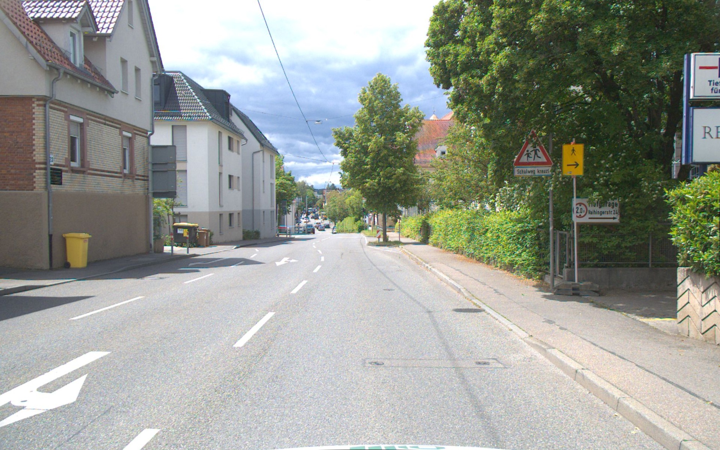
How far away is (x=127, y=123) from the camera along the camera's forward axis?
24.6 metres

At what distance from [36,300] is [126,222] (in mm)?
12942

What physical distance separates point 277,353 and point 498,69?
6.49 meters

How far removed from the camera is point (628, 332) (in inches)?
322

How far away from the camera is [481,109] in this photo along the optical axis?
1196 cm

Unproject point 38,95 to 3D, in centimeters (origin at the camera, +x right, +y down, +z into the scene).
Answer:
(-982, -359, 1814)

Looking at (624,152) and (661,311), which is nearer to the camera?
(661,311)

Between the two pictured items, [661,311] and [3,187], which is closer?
[661,311]

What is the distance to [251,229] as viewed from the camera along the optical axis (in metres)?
57.5

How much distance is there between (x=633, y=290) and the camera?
1243cm

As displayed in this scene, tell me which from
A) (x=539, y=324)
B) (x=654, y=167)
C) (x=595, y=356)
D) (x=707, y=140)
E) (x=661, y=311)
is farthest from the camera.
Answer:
(x=654, y=167)

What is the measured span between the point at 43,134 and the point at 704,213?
58.1 feet

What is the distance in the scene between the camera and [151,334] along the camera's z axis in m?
8.20

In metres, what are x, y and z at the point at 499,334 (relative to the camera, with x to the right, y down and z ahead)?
(1.84, 1.48, 8.35)

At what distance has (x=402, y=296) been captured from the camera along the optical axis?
13.1 m

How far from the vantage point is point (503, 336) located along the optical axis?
8285 mm

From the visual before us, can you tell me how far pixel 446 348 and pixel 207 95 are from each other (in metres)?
42.4

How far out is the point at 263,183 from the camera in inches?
2321

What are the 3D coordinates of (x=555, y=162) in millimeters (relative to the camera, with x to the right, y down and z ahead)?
(4017, -1181, 12822)

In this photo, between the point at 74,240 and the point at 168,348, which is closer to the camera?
the point at 168,348

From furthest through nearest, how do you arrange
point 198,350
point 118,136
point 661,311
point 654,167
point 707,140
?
point 118,136 → point 654,167 → point 661,311 → point 707,140 → point 198,350

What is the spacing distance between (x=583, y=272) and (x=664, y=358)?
244 inches

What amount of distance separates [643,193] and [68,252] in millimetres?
16927
